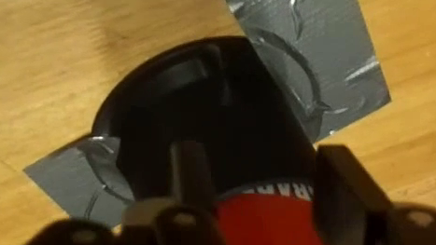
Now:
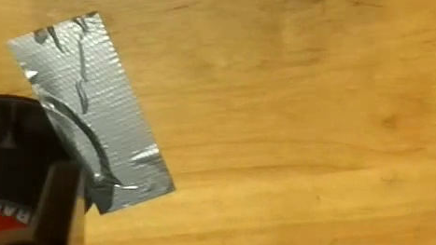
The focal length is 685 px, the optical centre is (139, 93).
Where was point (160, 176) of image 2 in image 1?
[375, 90]
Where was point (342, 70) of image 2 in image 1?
out of view
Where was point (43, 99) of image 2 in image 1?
[251, 33]
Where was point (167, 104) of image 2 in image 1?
[393, 6]
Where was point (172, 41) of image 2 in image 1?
out of view
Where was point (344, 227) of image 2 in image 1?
out of view
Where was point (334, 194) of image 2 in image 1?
out of view
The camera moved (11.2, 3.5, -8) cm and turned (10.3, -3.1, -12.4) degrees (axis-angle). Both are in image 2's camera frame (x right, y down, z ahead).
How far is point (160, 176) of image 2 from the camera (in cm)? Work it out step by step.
Match in image 1: (375, 90)
Lens distortion: small
Corrected for the turn = (375, 90) rotated by (-10.3, 3.1, 12.4) degrees = (404, 272)
Shift in x = 404 - 160 = 244 px
Pixels from centre = 404 - 139 = 265 px
Depth = (focal length × move right - pixels from centre × move ahead) / shift = (685 × 11.2 - 265 × (-8)) / 244 = (7672 - (-2120)) / 244 = 9792 / 244 = 40.1 cm
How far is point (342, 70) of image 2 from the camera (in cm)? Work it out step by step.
Match in image 1: out of view, so can't triangulate
Depth by eye ≈ 36.6 cm
